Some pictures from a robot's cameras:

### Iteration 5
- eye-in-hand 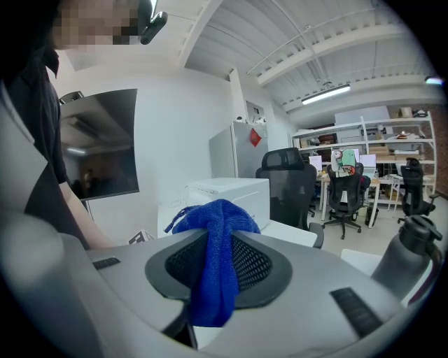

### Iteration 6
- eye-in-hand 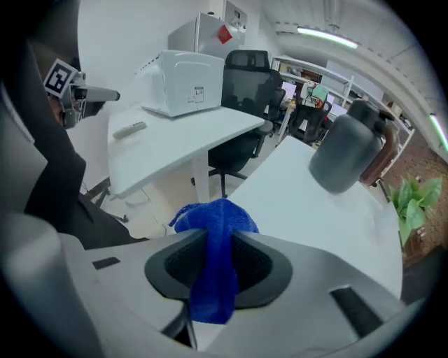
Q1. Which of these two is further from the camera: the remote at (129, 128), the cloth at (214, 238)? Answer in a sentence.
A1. Seen from the camera, of the remote at (129, 128) and the cloth at (214, 238) the further one is the remote.

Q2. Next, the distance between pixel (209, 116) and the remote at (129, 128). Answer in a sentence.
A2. The actual distance between pixel (209, 116) and the remote at (129, 128) is close to 30.9 cm.

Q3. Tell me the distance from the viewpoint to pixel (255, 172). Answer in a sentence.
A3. Relative to the camera, pixel (255, 172) sits at a depth of 22.3 cm.

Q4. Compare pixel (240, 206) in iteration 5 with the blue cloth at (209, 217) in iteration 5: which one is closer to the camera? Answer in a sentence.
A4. Pixel (240, 206) in iteration 5 and the blue cloth at (209, 217) in iteration 5 differ in depth, and the closer of them is the blue cloth at (209, 217) in iteration 5.

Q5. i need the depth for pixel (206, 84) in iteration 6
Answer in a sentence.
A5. In camera coordinates, pixel (206, 84) in iteration 6 has a depth of 36.2 cm.

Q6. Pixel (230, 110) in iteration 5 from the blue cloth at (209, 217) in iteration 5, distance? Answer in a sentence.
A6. The 3D distance between pixel (230, 110) in iteration 5 and the blue cloth at (209, 217) in iteration 5 comes to 179.8 cm.

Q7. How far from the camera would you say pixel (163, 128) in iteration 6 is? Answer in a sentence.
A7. Along the camera's viewing axis, pixel (163, 128) in iteration 6 is 31.6 cm out.

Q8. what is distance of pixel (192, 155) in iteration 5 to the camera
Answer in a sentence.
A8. Pixel (192, 155) in iteration 5 lies at roughly 124.3 cm from the camera.

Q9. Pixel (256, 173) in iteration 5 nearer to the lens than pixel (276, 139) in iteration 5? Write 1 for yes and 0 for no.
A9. 1

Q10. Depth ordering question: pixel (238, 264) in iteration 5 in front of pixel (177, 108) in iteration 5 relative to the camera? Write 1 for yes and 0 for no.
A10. 1

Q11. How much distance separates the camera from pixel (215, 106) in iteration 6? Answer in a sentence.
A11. Pixel (215, 106) in iteration 6 lies at roughly 48.0 cm from the camera.

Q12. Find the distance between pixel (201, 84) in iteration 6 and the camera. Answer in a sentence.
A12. Relative to the camera, pixel (201, 84) in iteration 6 sits at a depth of 34.4 cm.

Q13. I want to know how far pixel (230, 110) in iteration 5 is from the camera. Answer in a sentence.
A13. Pixel (230, 110) in iteration 5 has a depth from the camera of 151.6 cm.

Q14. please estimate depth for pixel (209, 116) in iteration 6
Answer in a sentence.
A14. Judging by eye, pixel (209, 116) in iteration 6 is 40.6 cm from the camera.

